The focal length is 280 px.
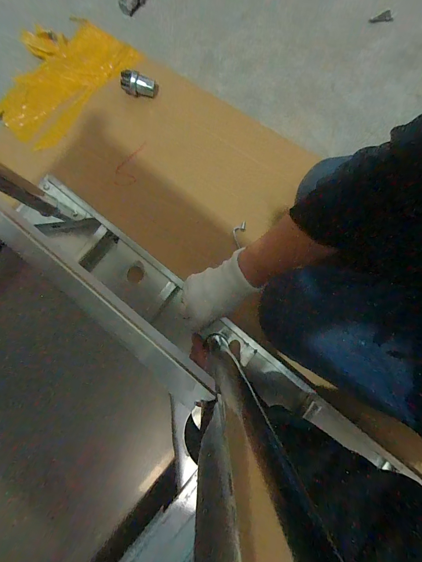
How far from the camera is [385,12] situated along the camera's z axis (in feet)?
2.005

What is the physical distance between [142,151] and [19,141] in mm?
254

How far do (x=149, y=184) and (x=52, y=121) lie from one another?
25.7cm

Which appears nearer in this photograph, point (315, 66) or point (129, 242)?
point (129, 242)

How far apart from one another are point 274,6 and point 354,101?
294 mm

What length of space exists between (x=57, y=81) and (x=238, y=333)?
0.642 metres

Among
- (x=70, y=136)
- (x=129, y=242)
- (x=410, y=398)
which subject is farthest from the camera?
(x=70, y=136)

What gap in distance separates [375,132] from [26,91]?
0.727 metres

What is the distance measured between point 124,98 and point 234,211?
341mm

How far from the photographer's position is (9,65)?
611 millimetres

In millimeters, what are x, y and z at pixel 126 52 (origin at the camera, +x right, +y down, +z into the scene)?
(-183, -493, 586)

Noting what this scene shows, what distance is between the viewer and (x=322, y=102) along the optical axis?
0.593 m

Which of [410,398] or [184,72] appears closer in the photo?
[410,398]

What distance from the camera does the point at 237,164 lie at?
0.559 meters

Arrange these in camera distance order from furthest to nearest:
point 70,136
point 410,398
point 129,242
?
point 70,136
point 129,242
point 410,398

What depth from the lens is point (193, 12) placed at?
60.9 centimetres

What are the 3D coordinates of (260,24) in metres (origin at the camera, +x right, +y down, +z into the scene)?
(0.108, -0.578, 0.621)

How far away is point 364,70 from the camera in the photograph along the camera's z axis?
595mm

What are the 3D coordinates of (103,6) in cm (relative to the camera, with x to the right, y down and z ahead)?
(-24.8, -63.0, 61.8)

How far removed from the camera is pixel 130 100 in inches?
22.73

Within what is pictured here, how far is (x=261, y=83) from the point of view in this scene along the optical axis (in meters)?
0.591

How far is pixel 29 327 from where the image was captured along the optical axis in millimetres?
369
